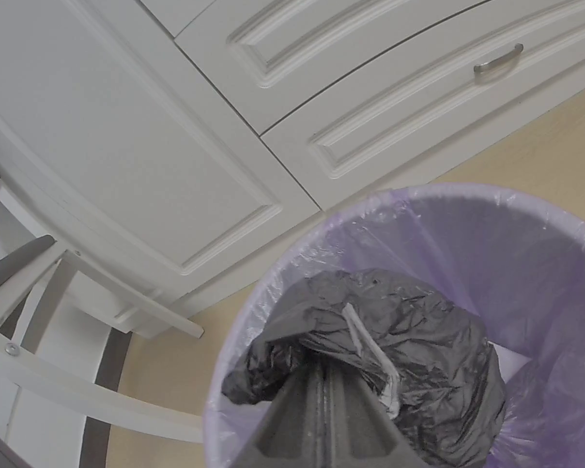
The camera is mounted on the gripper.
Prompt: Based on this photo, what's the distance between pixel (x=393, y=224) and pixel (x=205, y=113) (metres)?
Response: 0.315 metres

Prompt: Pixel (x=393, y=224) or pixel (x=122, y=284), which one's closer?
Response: Pixel (x=393, y=224)

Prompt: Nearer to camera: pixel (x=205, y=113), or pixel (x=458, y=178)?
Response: Pixel (x=205, y=113)

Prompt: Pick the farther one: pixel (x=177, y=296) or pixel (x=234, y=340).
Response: Pixel (x=177, y=296)

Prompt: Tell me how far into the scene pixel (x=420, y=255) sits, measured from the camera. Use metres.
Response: 0.148 metres

